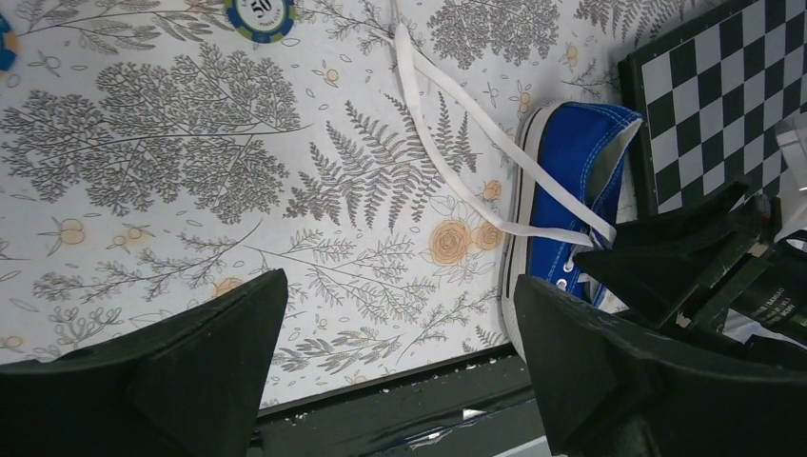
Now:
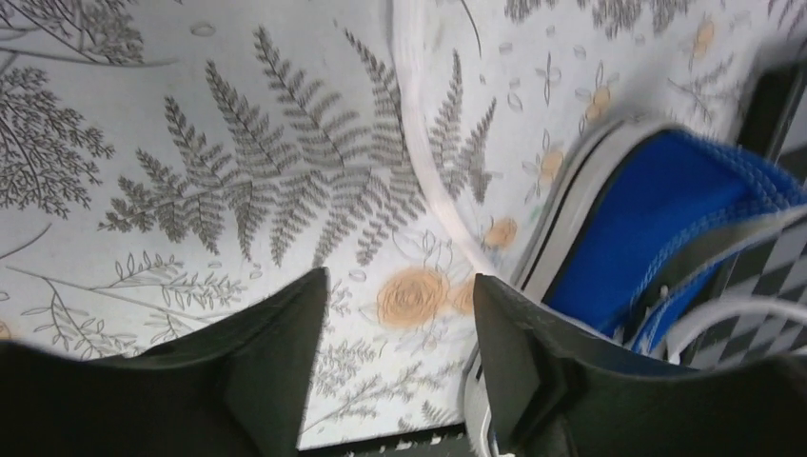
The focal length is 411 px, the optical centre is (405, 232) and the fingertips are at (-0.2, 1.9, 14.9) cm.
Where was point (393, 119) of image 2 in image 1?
[415, 132]
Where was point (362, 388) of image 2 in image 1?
[432, 316]
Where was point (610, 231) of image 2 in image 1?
[552, 166]
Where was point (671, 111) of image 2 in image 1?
[570, 97]
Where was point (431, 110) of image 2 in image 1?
[434, 124]
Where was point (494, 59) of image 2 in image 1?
[460, 91]
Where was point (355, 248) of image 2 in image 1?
[410, 212]
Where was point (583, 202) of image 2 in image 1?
[533, 156]
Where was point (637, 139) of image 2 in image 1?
[550, 114]
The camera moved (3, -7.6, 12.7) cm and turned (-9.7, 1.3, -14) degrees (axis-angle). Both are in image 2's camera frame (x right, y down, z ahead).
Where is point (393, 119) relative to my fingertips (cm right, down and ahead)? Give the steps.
In image 1: (415, 132)
Lens distortion: small
Corrected for the turn = (415, 132) rotated by (9.7, -1.3, 14) degrees = (440, 60)
Disparity in y = 60 − 119 = -59 px
Pixels from centre = 60 − 232 = -172 px
Depth = (focal length × move down − pixels from centre × move ahead) ÷ disparity = (411 × (-7.6) − (-172) × 12.7) ÷ (-59) = (-3123.6 − (-2184.4)) ÷ (-59) = -939.2 ÷ (-59) = 15.9 cm
Right of the camera = (x − centre x) × depth ÷ focal length = (393 − 405) × 15.9 ÷ 411 = -0.5 cm
Down from the camera = (y − centre y) × depth ÷ focal length = (119 − 232) × 15.9 ÷ 411 = -4.4 cm
From the fingertips = (right, down, depth) − fingertips = (-0.5, -4.4, 15.9) − (-0.2, 1.9, 14.9) = (-0.3, -6.3, 1.0) cm
Between the fingers? no
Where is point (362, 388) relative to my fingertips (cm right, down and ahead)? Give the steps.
In image 1: (432, 316)
Lens distortion: small
Corrected for the turn = (432, 316) rotated by (9.7, -1.3, 14) degrees = (410, 249)
Disparity in y = 249 − 388 = -139 px
Pixels from centre = 249 − 232 = 17 px
Depth = (focal length × move down − pixels from centre × move ahead) ÷ disparity = (411 × (-7.6) − 17 × 12.7) ÷ (-139) = (-3123.6 − 215.9) ÷ (-139) = -3339.5 ÷ (-139) = 24.0 cm
Right of the camera = (x − centre x) × depth ÷ focal length = (362 − 405) × 24.0 ÷ 411 = -2.5 cm
Down from the camera = (y − centre y) × depth ÷ focal length = (388 − 232) × 24.0 ÷ 411 = 9.1 cm
From the fingertips = (right, down, depth) − fingertips = (-2.5, 9.1, 24.0) − (-0.2, 1.9, 14.9) = (-2.3, 7.2, 9.1) cm
Between the fingers? no
